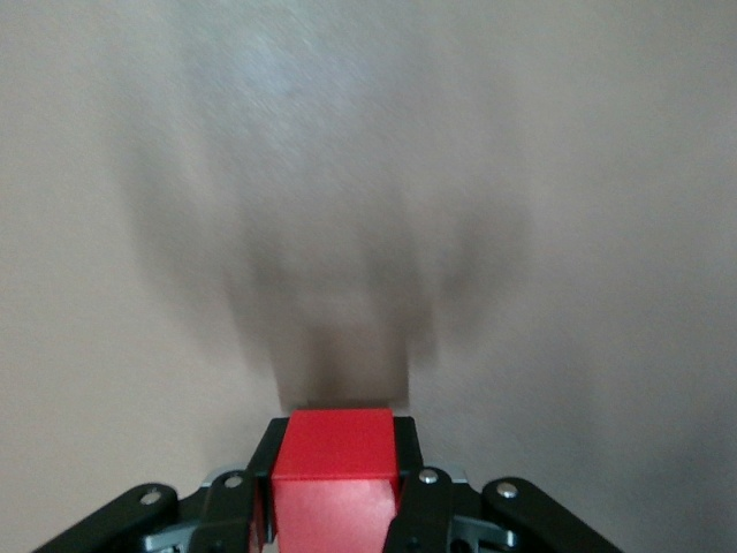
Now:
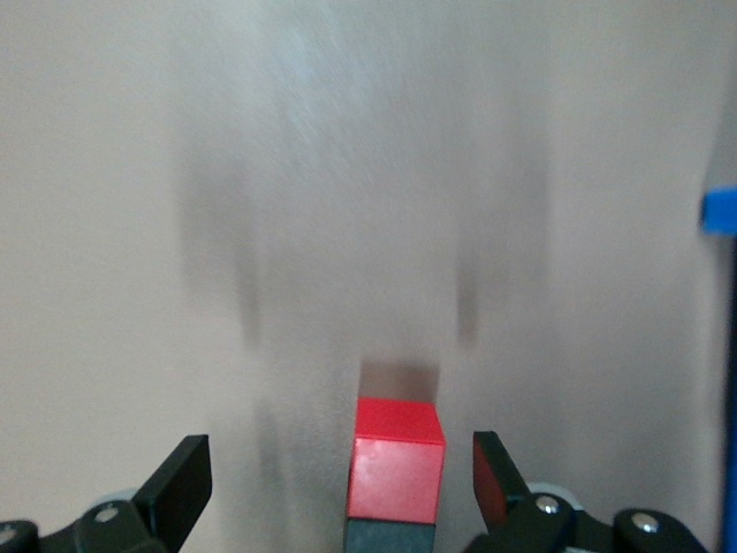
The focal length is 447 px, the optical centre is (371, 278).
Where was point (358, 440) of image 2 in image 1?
moved
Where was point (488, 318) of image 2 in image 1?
[523, 344]
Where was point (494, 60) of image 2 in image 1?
[503, 44]
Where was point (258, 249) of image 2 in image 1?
[251, 300]
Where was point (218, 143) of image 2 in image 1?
[186, 184]
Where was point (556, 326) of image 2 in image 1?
[601, 343]
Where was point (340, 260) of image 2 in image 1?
[347, 301]
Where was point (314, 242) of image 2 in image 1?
[315, 284]
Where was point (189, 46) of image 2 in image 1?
[134, 72]
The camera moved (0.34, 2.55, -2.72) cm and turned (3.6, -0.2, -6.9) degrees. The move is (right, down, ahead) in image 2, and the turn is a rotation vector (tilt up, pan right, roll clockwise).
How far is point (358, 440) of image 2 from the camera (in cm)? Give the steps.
In image 1: it moved, so can't triangulate
Depth ≈ 15.3 cm
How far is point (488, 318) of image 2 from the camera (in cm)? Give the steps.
In image 1: (523, 344)
Lens distortion: small
Without the rotation = (523, 344) rotated by (-3.6, 0.2, 6.9) degrees = (516, 391)
Shift in y = 391 - 318 = 73 px
Pixels from centre = 391 - 278 = 113 px
Depth = (focal length · move down - pixels from centre · move ahead) / shift = (447 · 2.55 - 113 · (-2.72)) / 73 = (1139.85 - (-307.36)) / 73 = 1447.21 / 73 = 19.8 cm
